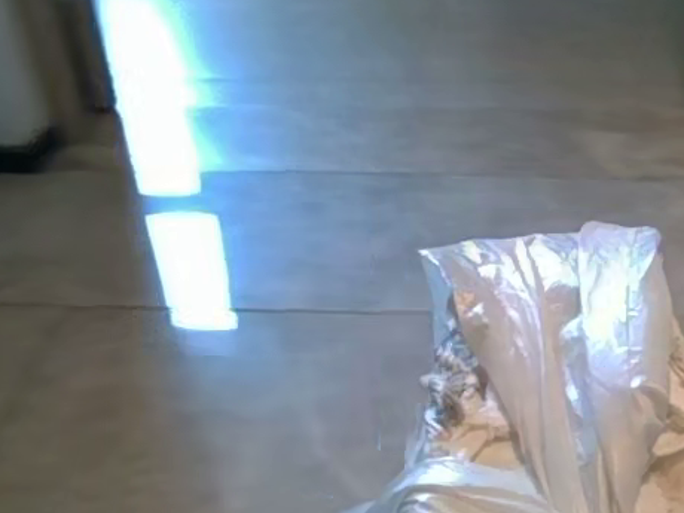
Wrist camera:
When the point at (278, 131) and the point at (455, 194) are compared by camera distance, the farther is the point at (278, 131).
The range from the camera to the point at (63, 131) is 1.75 m.
Measured from the camera, the point at (201, 259) is 1.42 m away.
The picture puts the point at (486, 85) at a depth of 1.86 m.
The segment joining the point at (486, 85) and the point at (455, 194) has a length of 0.42 m.
The range from the camera to the point at (341, 168) is 1.61 m.
